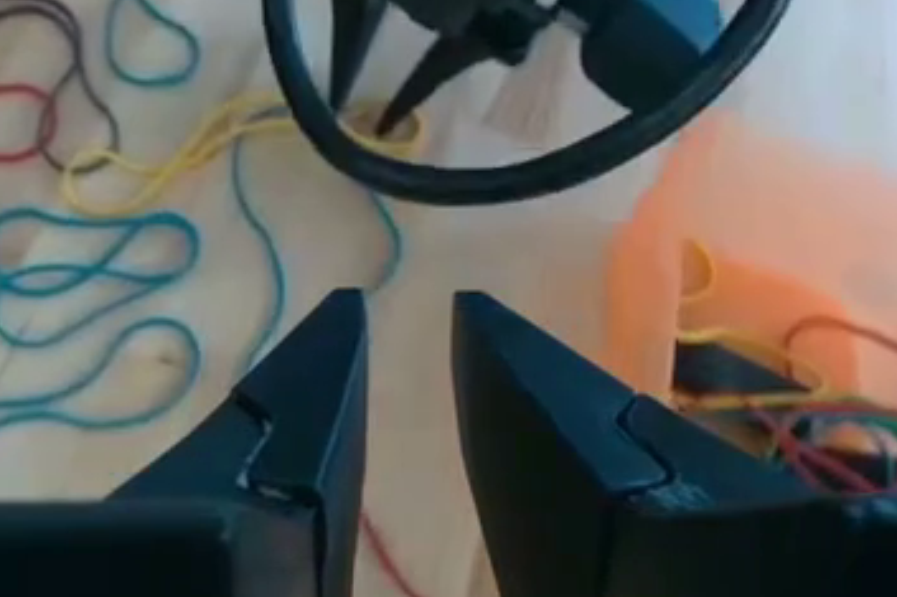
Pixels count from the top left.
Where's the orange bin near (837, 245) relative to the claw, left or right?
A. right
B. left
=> A
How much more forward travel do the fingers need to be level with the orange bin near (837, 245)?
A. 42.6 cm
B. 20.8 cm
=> B
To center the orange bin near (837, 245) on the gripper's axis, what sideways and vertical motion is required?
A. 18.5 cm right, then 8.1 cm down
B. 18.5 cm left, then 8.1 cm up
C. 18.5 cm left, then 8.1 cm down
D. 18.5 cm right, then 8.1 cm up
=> A
